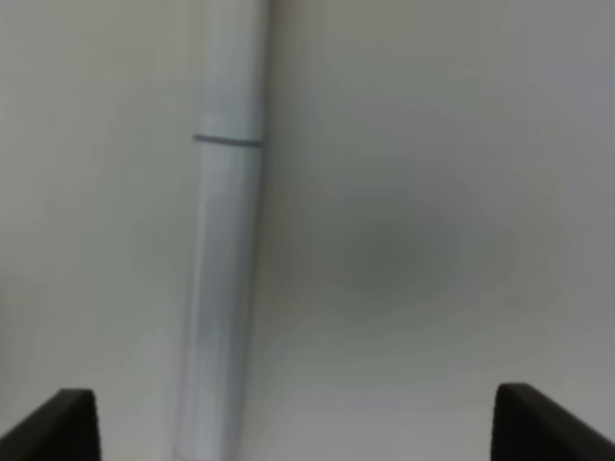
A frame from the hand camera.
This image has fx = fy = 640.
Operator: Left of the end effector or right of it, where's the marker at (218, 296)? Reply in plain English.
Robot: Compared with the jaws, the marker at (218, 296) is off to the left.
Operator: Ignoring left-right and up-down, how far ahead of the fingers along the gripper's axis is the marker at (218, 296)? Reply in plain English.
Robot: Counting only the direction the gripper points, the marker at (218, 296) is ahead of the jaw tips by 4.3 cm.
